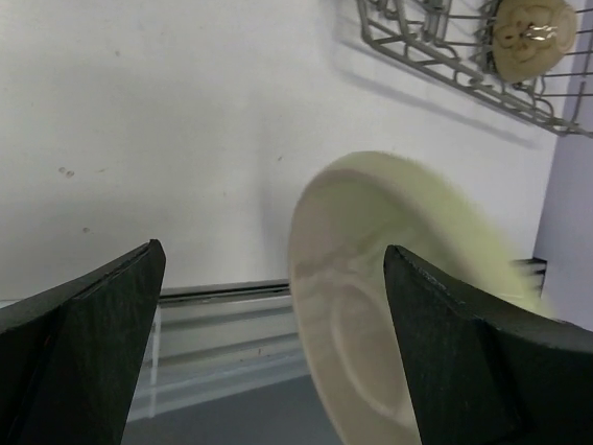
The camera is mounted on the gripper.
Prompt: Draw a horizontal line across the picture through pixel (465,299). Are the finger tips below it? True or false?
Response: False.

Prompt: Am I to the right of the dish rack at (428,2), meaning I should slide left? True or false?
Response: False.

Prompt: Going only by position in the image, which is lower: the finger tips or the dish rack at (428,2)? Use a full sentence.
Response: In the image, the finger tips appear lower than the dish rack at (428,2).

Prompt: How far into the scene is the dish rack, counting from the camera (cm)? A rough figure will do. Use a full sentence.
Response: From the lens, the dish rack is about 42 centimeters away.

